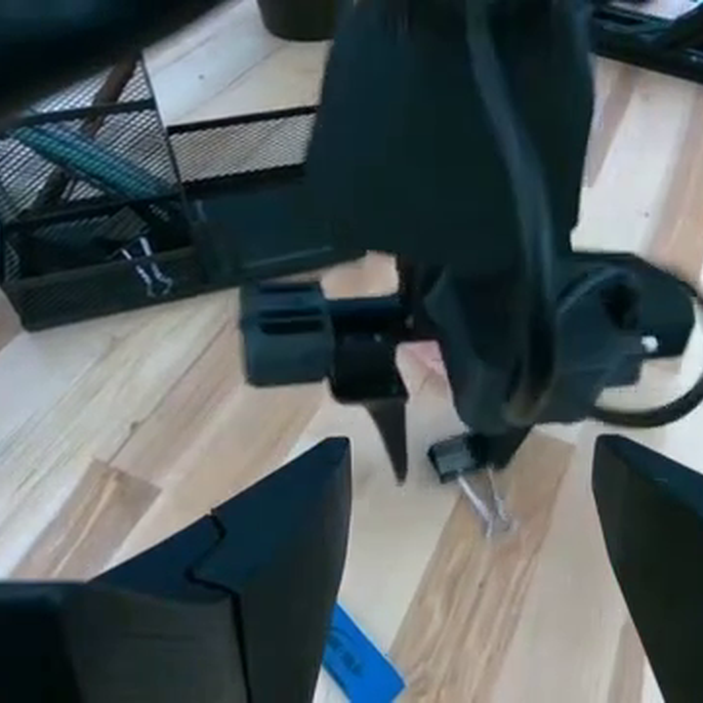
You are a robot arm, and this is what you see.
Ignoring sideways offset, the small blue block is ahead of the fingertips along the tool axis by 10 centimeters.
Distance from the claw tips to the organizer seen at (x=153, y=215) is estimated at 34 centimeters.
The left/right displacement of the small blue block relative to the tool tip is 4 centimeters to the left.
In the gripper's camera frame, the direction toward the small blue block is down.
